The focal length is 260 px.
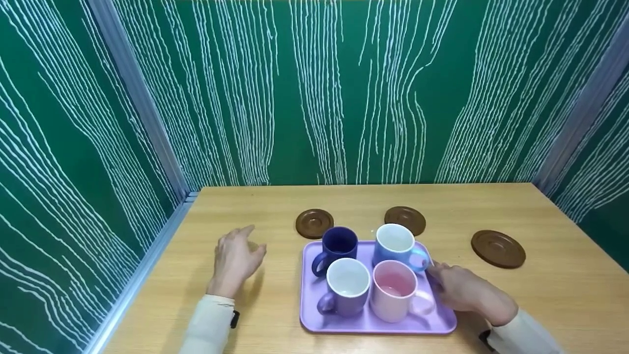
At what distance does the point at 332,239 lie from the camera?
0.57 m

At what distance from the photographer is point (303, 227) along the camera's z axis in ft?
2.40

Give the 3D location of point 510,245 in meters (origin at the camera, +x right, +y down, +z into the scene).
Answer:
(0.503, 0.160, 0.626)

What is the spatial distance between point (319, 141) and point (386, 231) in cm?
34.9

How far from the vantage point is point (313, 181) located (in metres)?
0.89

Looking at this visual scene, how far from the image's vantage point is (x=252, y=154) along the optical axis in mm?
845

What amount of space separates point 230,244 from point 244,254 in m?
0.04

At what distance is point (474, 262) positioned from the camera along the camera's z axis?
0.62 m

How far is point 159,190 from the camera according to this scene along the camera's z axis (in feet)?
2.75

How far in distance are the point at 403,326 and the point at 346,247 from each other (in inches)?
7.17

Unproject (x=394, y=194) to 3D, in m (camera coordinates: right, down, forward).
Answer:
(0.296, 0.048, 0.833)

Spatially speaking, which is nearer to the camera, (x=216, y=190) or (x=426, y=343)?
(x=426, y=343)

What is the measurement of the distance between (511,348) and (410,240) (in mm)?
223

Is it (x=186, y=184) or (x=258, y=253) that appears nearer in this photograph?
(x=258, y=253)

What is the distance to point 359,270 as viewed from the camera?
0.49 m

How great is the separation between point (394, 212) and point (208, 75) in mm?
636

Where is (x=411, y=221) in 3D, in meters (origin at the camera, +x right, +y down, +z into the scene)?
(0.302, 0.118, 0.716)

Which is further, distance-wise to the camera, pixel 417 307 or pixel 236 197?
pixel 236 197

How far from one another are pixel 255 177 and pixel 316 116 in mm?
308

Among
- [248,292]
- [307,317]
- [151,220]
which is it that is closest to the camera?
[307,317]

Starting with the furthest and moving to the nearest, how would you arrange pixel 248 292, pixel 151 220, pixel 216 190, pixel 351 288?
pixel 216 190 → pixel 151 220 → pixel 248 292 → pixel 351 288

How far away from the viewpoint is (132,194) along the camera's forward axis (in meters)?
0.72

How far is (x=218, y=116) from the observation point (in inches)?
30.44
